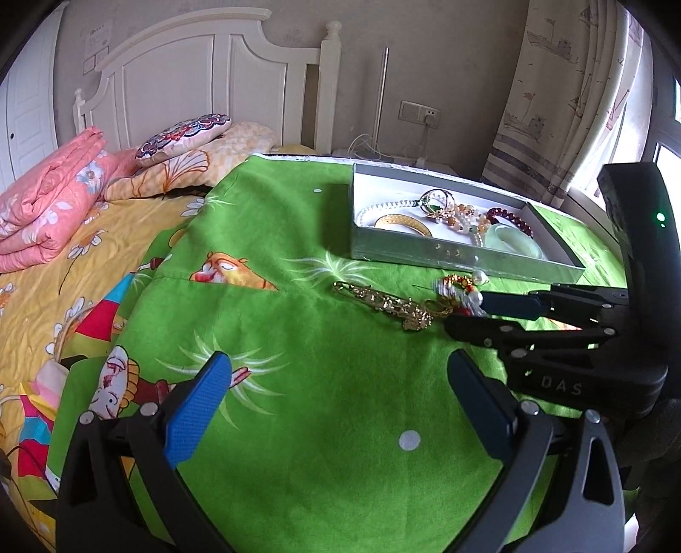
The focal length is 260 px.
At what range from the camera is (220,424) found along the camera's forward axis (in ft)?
0.372

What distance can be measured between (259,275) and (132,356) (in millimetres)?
114

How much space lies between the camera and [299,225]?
0.252 meters

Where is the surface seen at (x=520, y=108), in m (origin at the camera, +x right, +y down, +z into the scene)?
(0.608, -0.580, 0.580)

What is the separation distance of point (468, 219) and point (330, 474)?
0.306m

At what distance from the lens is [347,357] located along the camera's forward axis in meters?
0.155

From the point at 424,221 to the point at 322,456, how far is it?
255 millimetres

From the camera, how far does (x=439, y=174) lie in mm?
434

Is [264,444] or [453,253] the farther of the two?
[453,253]

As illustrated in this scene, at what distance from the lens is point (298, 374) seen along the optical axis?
14.3 centimetres

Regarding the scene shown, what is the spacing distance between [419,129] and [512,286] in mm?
968

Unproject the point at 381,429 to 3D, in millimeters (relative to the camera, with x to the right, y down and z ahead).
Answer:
(22, 80, 123)

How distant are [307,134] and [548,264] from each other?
99.8 cm

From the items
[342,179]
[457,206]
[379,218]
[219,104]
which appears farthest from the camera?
[219,104]

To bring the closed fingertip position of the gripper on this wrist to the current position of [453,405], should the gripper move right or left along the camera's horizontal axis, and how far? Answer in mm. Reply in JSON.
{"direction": "right", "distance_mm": 69}

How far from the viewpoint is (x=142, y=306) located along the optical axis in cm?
15.9

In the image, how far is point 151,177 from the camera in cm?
62.1

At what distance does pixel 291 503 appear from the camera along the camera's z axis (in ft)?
0.291

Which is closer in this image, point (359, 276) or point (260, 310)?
point (260, 310)

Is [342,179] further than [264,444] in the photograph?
Yes

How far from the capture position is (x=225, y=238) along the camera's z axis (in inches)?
8.85

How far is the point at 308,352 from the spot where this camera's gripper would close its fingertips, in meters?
0.032

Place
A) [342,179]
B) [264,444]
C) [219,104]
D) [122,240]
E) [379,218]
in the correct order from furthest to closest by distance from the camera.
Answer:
[219,104], [122,240], [342,179], [379,218], [264,444]

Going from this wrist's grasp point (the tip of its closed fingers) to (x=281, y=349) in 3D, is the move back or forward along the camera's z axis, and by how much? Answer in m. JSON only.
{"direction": "forward", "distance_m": 0.023}

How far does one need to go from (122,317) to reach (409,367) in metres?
0.366

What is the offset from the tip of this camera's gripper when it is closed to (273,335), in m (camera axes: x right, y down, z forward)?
(-0.041, 0.000, 0.029)

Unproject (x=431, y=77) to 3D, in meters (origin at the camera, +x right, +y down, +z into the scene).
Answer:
(0.366, -0.812, 0.768)
